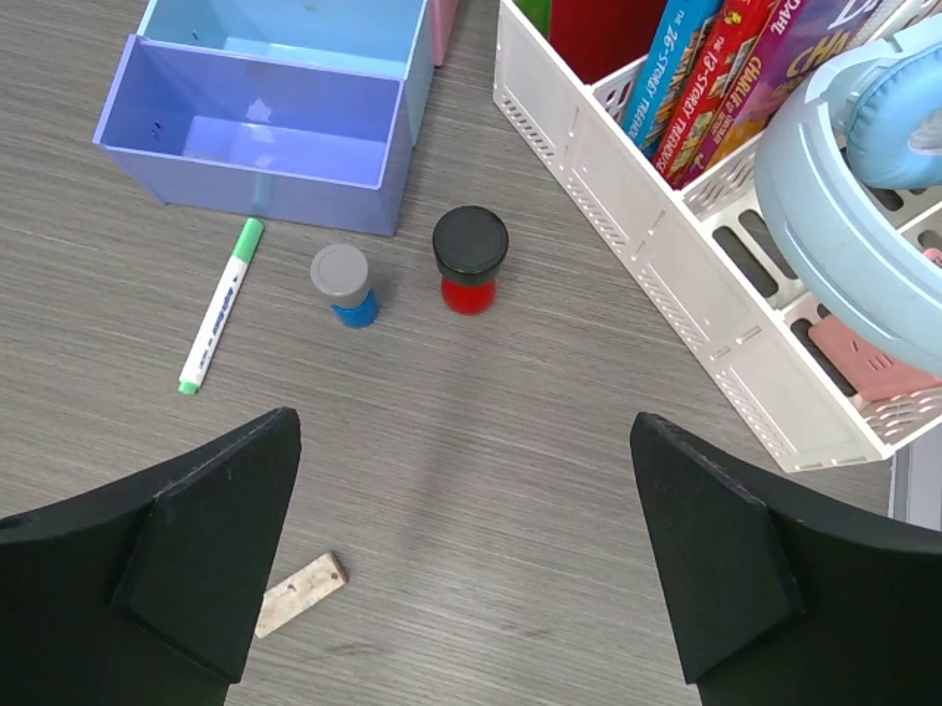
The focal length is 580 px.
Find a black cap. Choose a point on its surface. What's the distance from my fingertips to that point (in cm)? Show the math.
Where the fingertips would meet: at (462, 422), depth ≈ 14.9 cm
Black cap: at (468, 239), depth ≈ 31.1 cm
Ahead = object depth - fingertip depth = 31.1 - 14.9 = 16.2 cm
Right of the fingertips ≈ 0.0 cm
Down from the fingertips ≈ -7.9 cm
Distance = √(ahead² + right² + down²) = √(16.2² + 0.0² + (-7.9)²) = 18.0 cm
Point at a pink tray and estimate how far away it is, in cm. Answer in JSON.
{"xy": [439, 25], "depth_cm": 39.0}
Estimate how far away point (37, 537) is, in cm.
6.1
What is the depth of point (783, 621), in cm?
7.7
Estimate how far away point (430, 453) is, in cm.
35.4
